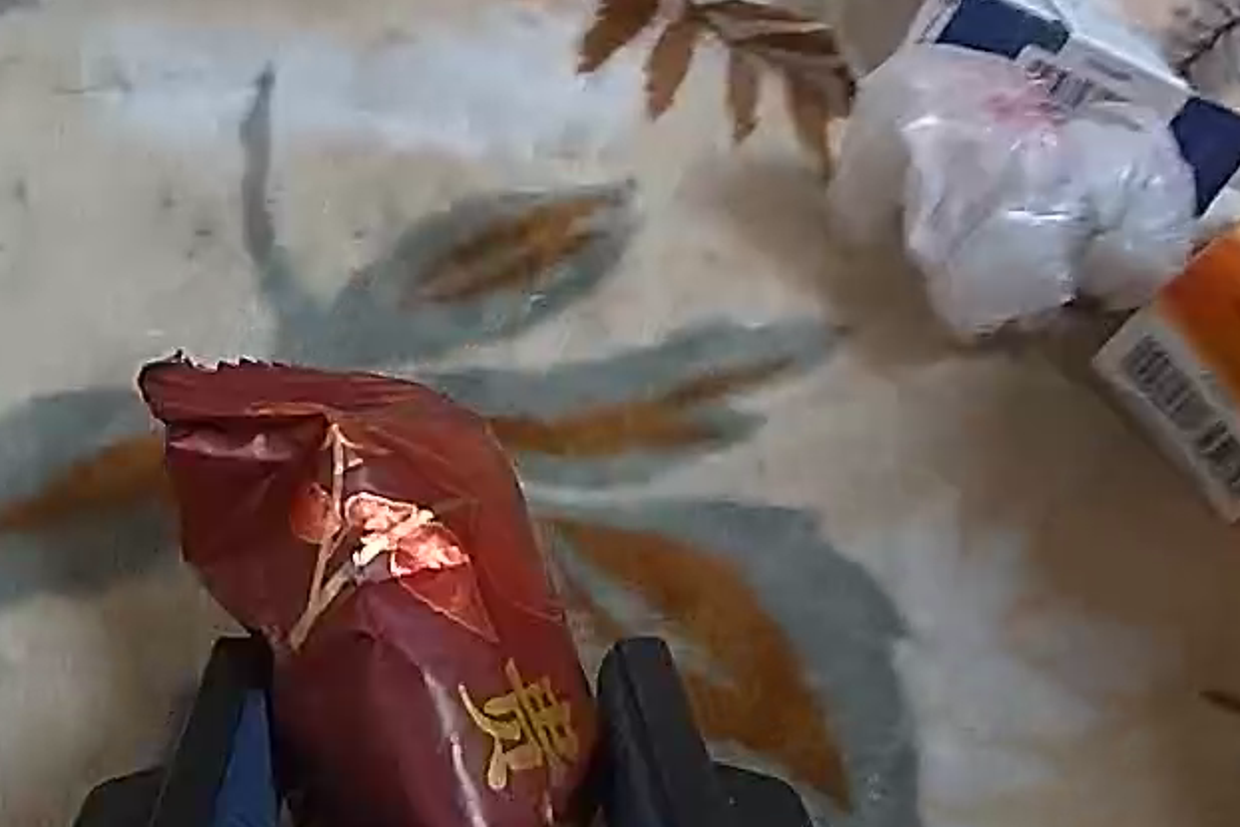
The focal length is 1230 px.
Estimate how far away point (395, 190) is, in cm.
20.7
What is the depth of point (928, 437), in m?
0.200
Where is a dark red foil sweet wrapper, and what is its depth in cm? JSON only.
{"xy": [355, 521], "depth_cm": 11.2}
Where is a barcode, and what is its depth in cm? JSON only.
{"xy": [1153, 367], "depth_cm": 20.8}
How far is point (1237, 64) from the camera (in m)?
0.340
